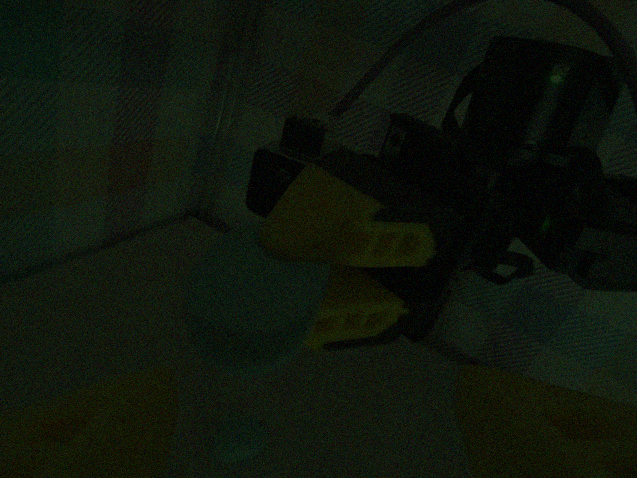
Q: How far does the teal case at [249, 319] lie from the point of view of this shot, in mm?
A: About 108 millimetres.
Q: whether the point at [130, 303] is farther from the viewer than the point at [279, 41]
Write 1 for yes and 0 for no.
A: 0
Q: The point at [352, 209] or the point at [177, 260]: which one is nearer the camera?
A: The point at [352, 209].
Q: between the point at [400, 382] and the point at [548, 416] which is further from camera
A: The point at [400, 382].
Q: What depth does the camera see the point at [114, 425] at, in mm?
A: About 66 millimetres.
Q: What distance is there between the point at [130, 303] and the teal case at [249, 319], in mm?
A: About 506 millimetres.
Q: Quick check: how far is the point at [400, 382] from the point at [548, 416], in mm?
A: About 569 millimetres.
